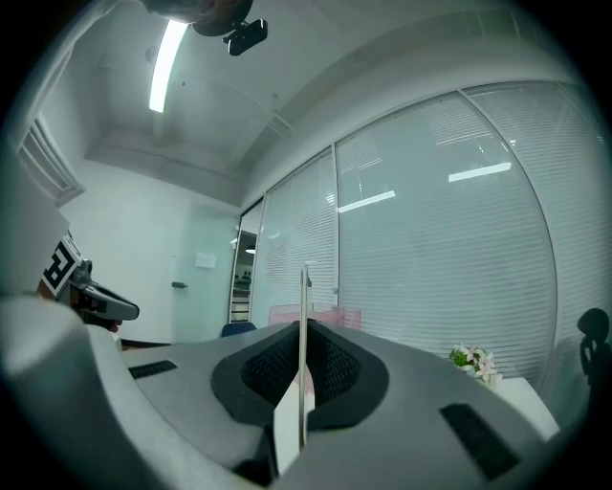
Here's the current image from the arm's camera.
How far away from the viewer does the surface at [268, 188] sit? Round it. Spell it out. One hundred eighty-eight centimetres
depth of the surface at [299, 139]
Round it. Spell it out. One hundred sixty-eight centimetres
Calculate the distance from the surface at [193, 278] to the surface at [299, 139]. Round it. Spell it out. Two hundred forty-nine centimetres
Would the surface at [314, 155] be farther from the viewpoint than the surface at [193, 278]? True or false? False
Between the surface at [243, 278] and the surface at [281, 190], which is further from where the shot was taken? The surface at [243, 278]
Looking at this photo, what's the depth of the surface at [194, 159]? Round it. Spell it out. Two hundred eleven centimetres
